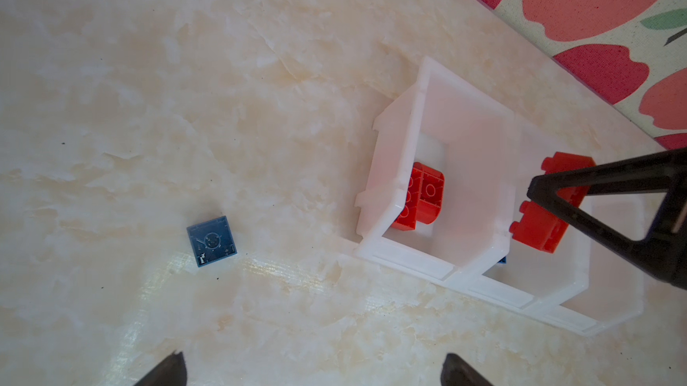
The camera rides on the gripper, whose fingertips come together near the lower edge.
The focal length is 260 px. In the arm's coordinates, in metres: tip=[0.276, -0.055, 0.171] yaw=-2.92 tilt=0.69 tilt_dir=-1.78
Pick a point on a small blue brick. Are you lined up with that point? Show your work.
Small blue brick: pixel (212, 241)
Going straight down, the gripper lands at: (253, 301)
Offset right in the picture ≈ -0.038 m
Offset up in the picture ≈ 0.052 m
Picture right, in the arm's axes = (cos(yaw), sin(yaw)) = (cos(-2.92), sin(-2.92)) = (-0.976, -0.220)
Picture up, in the arm's axes = (-sin(yaw), cos(yaw)) = (0.220, -0.976)
Move = offset right × picture right + offset up × picture up = -0.038 × (-0.976, -0.220) + 0.052 × (0.220, -0.976) = (0.049, -0.042) m
New position = tip + move = (0.276, -0.055) + (0.049, -0.042) = (0.325, -0.097) m
Length of the move = √(0.049² + (-0.042)²) = 0.065 m
Lined up (within 0.02 m)? 0.065 ≥ 0.02, so no
